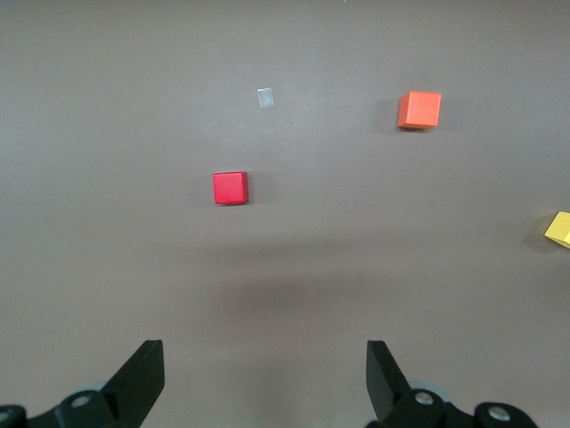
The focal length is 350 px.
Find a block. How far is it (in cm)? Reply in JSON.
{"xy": [419, 106], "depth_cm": 52.6}
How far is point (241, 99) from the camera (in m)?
0.575
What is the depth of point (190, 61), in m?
0.566
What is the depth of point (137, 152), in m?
0.592
